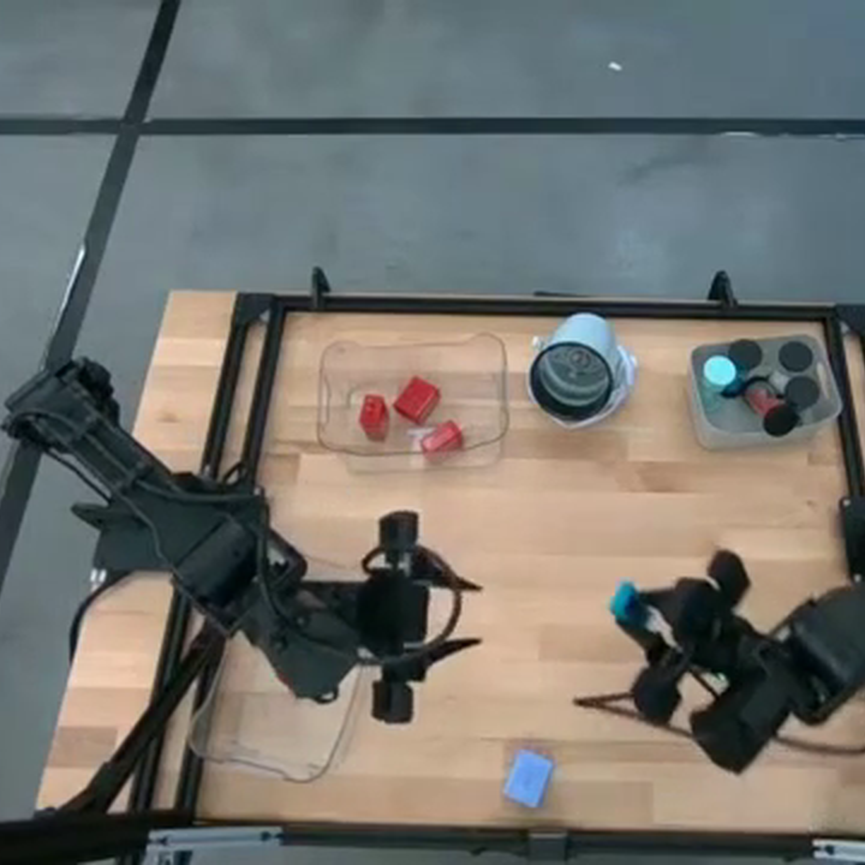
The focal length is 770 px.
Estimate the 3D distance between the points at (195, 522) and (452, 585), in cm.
23.1
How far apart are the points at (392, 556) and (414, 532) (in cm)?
3.4
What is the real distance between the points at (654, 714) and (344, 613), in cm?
31.0
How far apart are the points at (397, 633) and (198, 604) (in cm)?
15.4
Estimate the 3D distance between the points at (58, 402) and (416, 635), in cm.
35.4
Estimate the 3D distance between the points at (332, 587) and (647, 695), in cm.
30.8
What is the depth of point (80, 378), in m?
0.670
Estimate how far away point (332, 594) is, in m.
0.642
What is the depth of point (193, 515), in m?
0.604
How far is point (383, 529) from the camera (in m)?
0.702
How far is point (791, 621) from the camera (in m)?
0.656
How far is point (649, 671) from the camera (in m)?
0.732
